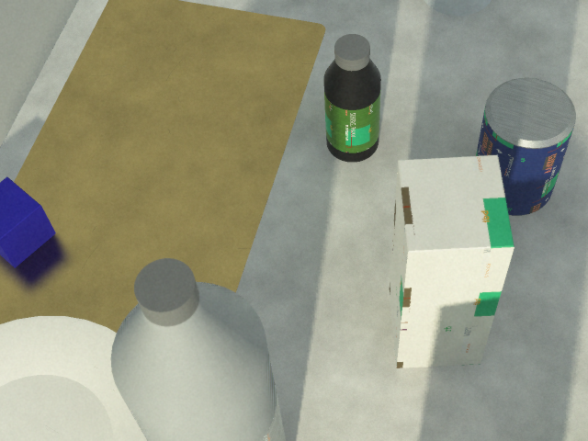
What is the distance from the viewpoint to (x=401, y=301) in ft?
2.200

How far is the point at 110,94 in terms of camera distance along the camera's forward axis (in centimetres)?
92.8

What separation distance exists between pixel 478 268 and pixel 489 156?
79mm

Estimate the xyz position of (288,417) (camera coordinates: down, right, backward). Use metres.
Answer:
(0.158, -0.005, -0.737)

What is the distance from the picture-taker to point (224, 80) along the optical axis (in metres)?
0.930

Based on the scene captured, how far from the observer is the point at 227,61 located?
943mm

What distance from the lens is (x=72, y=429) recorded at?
73.8 centimetres

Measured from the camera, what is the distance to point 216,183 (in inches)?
33.97

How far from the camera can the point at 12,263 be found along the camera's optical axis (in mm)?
818

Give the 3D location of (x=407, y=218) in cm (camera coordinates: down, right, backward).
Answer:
(-0.2, 7.5, -60.7)

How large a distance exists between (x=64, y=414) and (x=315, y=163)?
0.319 meters

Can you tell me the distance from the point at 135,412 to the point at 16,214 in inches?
13.63

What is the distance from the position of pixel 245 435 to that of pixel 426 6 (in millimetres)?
581

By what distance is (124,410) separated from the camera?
739 millimetres

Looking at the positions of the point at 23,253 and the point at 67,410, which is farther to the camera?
the point at 23,253
